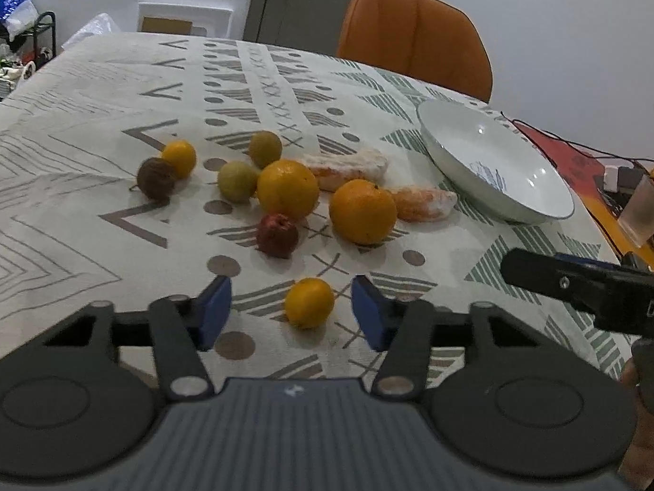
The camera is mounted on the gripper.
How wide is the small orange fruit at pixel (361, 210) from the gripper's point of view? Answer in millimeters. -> about 44 millimeters
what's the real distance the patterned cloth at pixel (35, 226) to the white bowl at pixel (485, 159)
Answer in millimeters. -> about 444 millimeters
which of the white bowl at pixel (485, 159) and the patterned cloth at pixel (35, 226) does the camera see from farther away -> the white bowl
